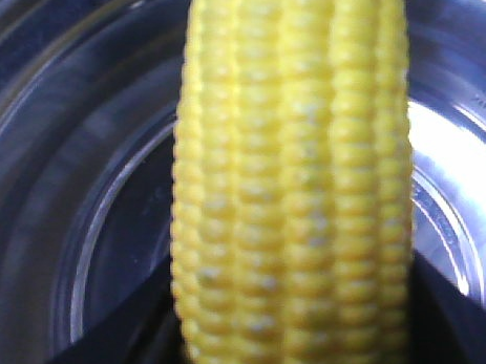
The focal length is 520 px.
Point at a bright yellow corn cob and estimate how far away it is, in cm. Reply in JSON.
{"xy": [292, 165], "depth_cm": 8.0}
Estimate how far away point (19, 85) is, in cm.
16.1
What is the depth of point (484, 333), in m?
0.078
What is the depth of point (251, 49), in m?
0.083
